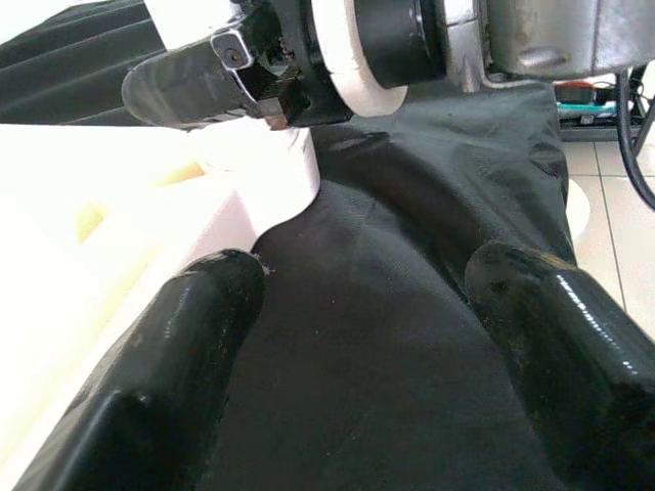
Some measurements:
Prompt: Say which is nearer to the lens: the point at (417, 179) or the point at (181, 92).
Response: The point at (181, 92)

Prompt: Determine whether the point at (204, 169) is positioned farther from the camera than the point at (440, 58).
Response: Yes

Prompt: Please estimate how far the point at (343, 54) lies from the point at (417, 179). In mm, please.
Response: 109 millimetres

Prompt: How far away does the point at (343, 54) sit from the point where this was shot (mm)?
Response: 113 millimetres

Prompt: Can you tell me whether the point at (429, 79) or the point at (459, 387) is closer to the camera?
Response: The point at (429, 79)

